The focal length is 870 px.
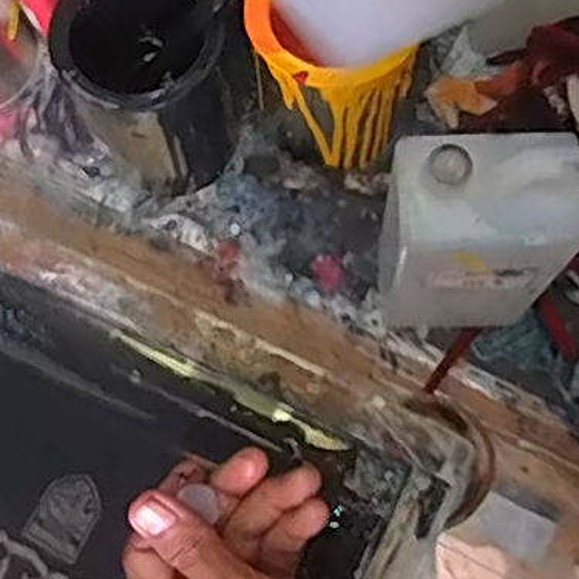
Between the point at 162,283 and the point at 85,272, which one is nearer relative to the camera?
the point at 85,272

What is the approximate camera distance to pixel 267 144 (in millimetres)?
649

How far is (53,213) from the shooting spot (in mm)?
642

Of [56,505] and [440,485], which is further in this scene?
[56,505]

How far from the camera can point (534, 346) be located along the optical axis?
1.984 feet

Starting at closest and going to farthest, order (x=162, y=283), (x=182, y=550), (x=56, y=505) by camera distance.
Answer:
(x=182, y=550) → (x=56, y=505) → (x=162, y=283)

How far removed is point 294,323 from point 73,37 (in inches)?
9.54

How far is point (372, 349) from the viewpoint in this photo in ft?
1.999

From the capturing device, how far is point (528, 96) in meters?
0.643

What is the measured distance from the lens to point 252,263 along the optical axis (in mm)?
624

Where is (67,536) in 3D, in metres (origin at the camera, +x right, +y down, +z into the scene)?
(-0.139, 0.154, 0.553)

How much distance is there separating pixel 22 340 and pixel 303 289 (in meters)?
0.198

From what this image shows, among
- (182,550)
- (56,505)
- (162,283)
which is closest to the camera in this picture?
(182,550)

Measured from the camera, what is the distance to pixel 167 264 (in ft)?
2.059

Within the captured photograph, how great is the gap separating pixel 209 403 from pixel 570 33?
36.9 centimetres

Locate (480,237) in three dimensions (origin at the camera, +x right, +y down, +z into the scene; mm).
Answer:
(95, -26, 432)

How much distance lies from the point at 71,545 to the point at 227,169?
281 mm

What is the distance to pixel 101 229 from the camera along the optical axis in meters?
0.636

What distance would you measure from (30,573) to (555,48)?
50.7 centimetres

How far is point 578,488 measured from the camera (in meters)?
0.583

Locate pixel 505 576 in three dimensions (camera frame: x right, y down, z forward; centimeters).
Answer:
(13.8, 18.2, 57.1)

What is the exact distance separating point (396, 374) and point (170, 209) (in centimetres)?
20.2

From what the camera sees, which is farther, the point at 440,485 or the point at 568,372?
the point at 568,372
